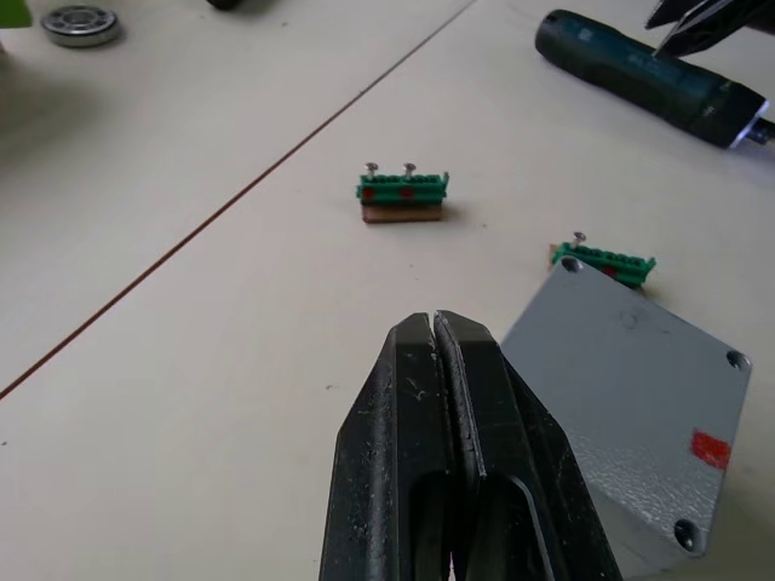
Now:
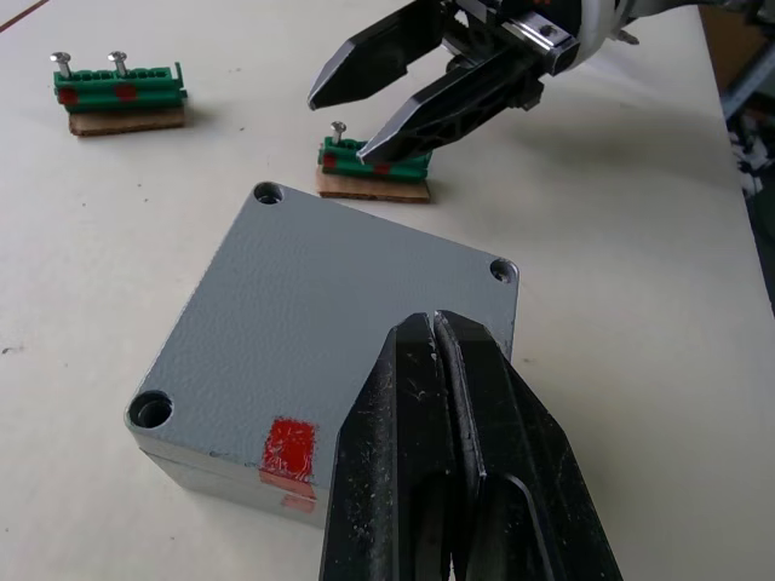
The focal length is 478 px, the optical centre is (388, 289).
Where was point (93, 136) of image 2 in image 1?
[376, 223]
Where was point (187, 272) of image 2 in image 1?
hidden
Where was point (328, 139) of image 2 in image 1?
[566, 244]
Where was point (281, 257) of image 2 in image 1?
[583, 353]
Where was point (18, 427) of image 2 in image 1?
hidden
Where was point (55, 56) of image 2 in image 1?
[367, 165]
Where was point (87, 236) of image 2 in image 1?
[377, 304]
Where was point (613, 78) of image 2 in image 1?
out of view
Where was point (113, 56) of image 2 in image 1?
[405, 166]
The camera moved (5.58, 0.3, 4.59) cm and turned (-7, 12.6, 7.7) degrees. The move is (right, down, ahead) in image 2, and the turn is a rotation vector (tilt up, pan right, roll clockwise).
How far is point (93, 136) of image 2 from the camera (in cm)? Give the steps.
Match in image 1: (376, 223)
Lens distortion: small
Corrected for the turn = (376, 223) rotated by (7, -12.6, -7.7) degrees = (253, 169)
Shift in x = 253 − 93 = 160 px
Pixels from centre = 253 − 388 = -135 px
Depth = (focal length × move right − pixels from centre × move ahead) ÷ shift = (478 × 5.58 − (-135) × 4.59) ÷ 160 = (2667.24 − (-619.65)) ÷ 160 = 3286.89 ÷ 160 = 20.5 cm
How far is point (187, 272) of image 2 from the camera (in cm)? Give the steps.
Match in image 1: hidden, so can't triangulate
Estimated depth ≈ 17.4 cm
